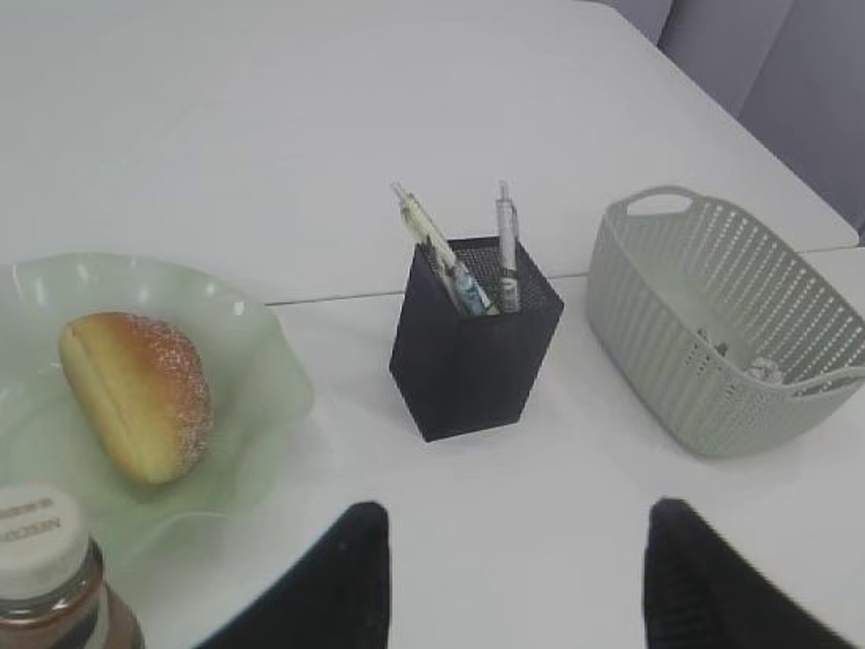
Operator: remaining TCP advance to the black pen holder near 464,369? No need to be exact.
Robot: About 13 in, forward only.
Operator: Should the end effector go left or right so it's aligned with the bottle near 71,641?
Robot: I'd say left.
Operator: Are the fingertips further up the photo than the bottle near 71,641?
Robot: Yes.
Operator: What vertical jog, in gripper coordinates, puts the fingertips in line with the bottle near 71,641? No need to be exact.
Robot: Shift 4 in down.
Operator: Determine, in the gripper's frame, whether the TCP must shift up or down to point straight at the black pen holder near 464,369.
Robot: Move down.
